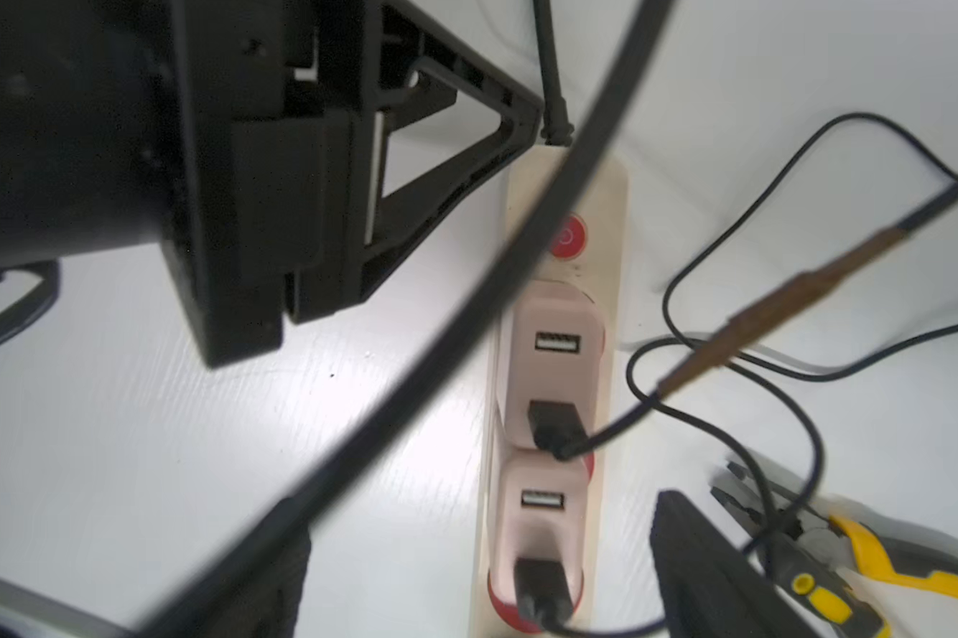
Is the power strip still farther away than 1.8 inches along the line the tool tip is pointing? Format: JSON

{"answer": true}

Follow the gripper's pointing line: does it get within 1 inch of the power strip? Format: JSON

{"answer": false}

